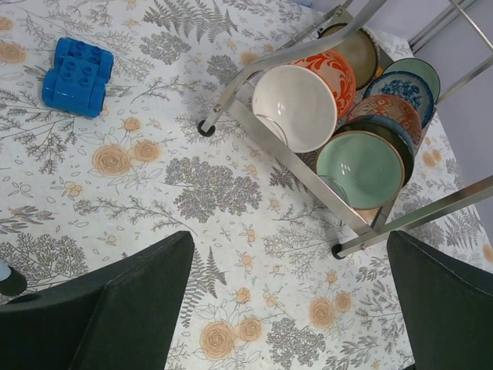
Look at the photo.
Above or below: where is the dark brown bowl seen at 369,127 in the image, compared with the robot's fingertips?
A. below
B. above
B
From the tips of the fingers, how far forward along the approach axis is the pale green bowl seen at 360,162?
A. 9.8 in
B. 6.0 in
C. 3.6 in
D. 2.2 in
A
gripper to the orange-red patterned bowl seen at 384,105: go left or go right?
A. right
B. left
A
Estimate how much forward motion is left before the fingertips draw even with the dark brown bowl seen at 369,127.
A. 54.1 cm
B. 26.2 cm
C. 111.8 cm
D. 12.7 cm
B
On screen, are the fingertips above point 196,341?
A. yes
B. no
A
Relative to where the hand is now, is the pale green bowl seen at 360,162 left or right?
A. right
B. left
A
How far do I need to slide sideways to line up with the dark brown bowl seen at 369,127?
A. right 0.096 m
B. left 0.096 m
A
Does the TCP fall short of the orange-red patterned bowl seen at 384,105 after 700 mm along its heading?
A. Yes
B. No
B
